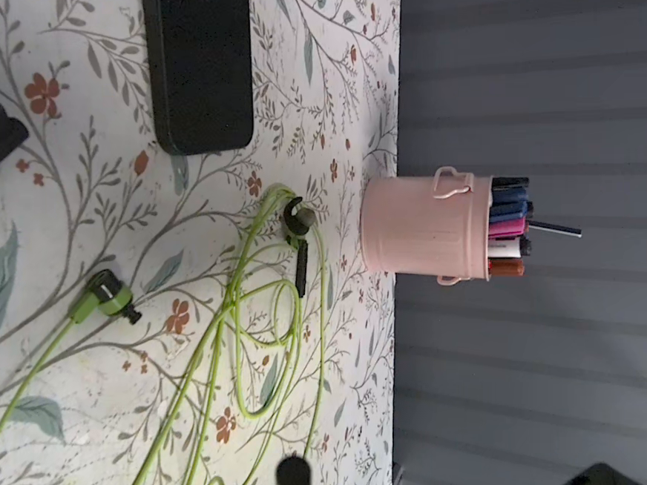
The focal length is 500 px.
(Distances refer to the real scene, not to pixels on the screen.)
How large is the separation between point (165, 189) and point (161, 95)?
38 millimetres

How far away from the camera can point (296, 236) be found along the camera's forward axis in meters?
0.32

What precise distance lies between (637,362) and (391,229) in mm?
346

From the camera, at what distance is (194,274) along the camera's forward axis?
9.40 inches

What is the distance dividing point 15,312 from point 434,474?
2.117 ft

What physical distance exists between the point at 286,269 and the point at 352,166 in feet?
0.49

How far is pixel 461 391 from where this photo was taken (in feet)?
2.16

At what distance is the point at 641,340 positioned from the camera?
0.58 m

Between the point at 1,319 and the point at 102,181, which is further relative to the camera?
the point at 102,181

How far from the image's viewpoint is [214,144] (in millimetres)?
238

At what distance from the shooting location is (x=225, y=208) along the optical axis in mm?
262

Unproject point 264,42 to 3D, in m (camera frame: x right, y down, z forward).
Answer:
(-0.035, -0.110, 0.291)

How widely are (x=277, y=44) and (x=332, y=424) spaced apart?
0.29 m

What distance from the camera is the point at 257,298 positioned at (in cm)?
29.7

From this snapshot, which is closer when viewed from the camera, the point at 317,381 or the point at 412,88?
the point at 317,381

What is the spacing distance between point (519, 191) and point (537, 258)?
0.19 metres

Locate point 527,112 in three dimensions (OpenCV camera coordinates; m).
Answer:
(0.242, -0.146, 0.598)

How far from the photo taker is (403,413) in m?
0.69

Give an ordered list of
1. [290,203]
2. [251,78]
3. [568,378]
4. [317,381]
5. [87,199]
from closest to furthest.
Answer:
[87,199], [251,78], [290,203], [317,381], [568,378]

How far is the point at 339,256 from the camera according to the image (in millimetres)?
424

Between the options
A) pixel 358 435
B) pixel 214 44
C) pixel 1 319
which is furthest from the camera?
pixel 358 435

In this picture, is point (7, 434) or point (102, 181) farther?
point (102, 181)

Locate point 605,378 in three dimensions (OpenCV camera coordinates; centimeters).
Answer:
(33.0, 14.9, 59.6)
